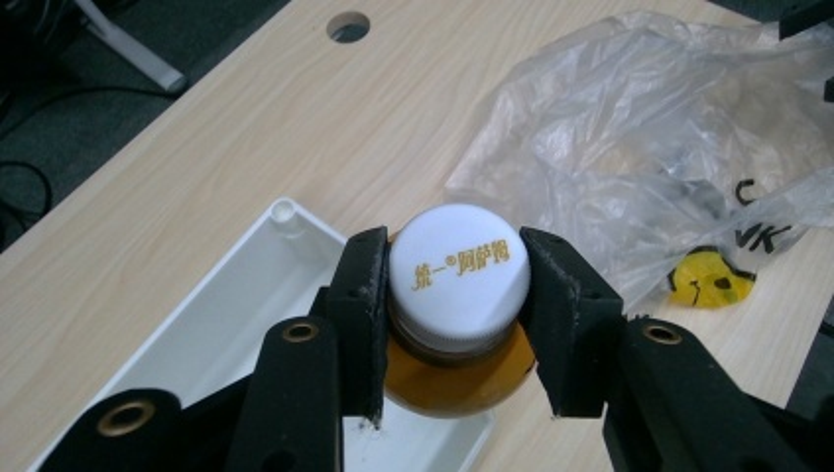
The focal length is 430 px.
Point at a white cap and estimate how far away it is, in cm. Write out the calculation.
Position in the image: (459, 274)
Edges: (459, 205), (459, 353)
Size in the image = 353 - 205 = 148 px
Physical size ≈ 3.2 cm
Depth = focal length × physical size / size in the image = 430 × 3.2 / 148 = 9.3 cm
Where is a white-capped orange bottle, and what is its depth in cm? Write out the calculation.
Position in the image: (461, 358)
Edges: (460, 205), (460, 415)
Size in the image = 415 - 205 = 210 px
Physical size ≈ 5.1 cm
Depth = focal length × physical size / size in the image = 430 × 5.1 / 210 = 10.4 cm
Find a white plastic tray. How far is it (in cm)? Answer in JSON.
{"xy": [256, 290], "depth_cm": 33.3}
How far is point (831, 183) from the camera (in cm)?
32.1
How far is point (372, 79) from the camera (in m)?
0.444
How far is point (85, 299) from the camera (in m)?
0.367
